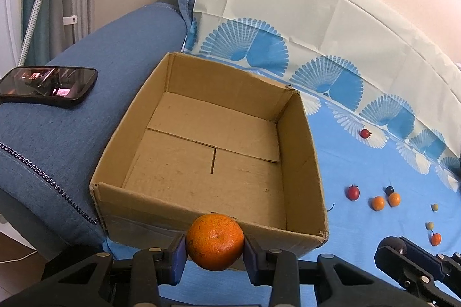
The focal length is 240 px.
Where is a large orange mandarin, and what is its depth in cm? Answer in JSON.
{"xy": [214, 239], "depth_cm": 12.6}
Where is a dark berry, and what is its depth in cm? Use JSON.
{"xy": [389, 189], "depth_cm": 53.4}
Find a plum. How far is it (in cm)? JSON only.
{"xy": [392, 243], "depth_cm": 14.6}
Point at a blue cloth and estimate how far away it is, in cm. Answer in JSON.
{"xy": [366, 239], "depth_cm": 43.5}
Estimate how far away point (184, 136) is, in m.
0.436
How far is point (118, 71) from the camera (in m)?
0.328
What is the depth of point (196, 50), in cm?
64.1
